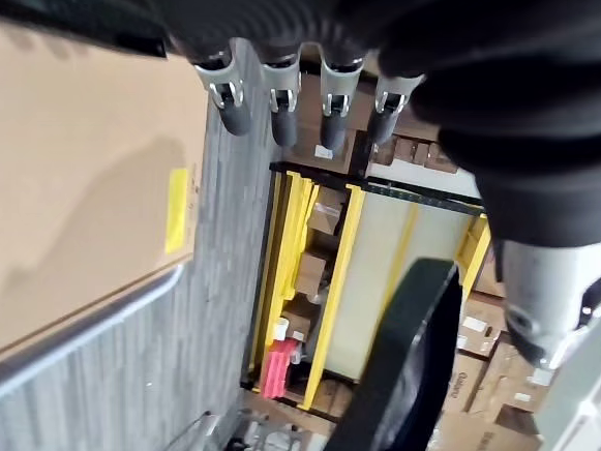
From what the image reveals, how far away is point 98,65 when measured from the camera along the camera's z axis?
0.830 ft

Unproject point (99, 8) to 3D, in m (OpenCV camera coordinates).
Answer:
(-0.143, -0.155, 0.240)

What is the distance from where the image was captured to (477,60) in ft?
0.226

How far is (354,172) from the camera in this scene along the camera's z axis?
1.946 meters

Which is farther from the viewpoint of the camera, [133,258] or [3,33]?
[133,258]

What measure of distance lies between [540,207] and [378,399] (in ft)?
0.383

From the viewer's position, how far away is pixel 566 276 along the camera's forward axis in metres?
0.109

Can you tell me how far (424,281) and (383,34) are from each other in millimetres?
152

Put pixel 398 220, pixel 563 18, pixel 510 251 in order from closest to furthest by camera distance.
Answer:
pixel 563 18
pixel 510 251
pixel 398 220

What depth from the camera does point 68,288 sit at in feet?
0.912

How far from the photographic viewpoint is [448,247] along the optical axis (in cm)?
210.0

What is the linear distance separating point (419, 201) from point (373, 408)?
5.943 ft

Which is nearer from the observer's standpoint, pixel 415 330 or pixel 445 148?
pixel 445 148

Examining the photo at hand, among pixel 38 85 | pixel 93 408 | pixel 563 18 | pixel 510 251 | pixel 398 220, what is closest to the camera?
pixel 563 18

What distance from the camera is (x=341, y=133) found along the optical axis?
185 millimetres

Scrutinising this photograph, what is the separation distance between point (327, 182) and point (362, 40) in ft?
5.992

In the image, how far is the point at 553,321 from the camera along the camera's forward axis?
13.3cm

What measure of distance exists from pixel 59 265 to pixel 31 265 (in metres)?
0.023

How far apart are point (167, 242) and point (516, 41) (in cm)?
39.6

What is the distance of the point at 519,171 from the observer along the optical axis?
8.2cm

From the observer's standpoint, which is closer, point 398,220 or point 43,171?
point 43,171

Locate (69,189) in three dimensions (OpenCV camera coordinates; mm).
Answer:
(-179, -27, 257)

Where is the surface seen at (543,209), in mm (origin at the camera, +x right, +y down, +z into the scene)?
(69, -4, 90)
